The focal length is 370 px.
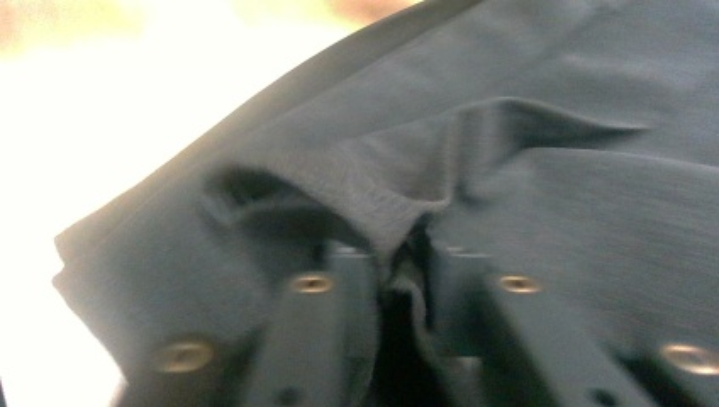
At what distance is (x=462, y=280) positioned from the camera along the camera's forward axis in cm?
7.4

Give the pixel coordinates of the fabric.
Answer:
(390,211)
